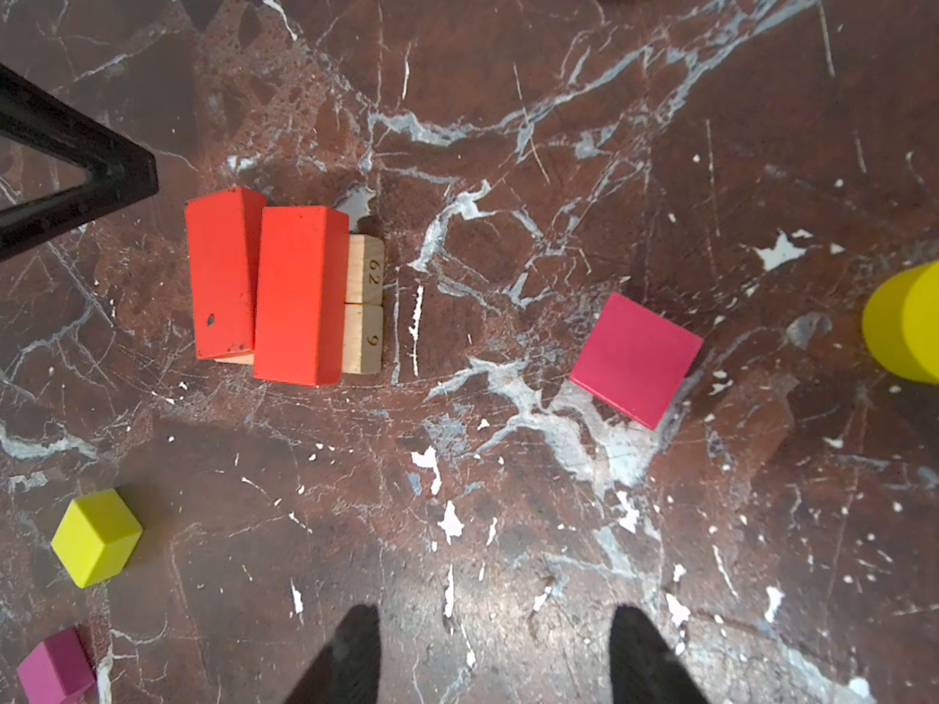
With the photo rotated by one half turn, is the block at (x=637, y=359) to the right or left of the red rectangle at (x=225, y=216)?
Left
If the block at (x=637, y=359) and the red rectangle at (x=225, y=216) swapped places, which way would the red rectangle at (x=225, y=216) have to move across the image, right or left?
Right
Suppose the gripper picks items starting from the bottom of the frame and working up. Which of the yellow cube at (x=98, y=533) or the block at (x=637, y=359) does it pick second?
The block
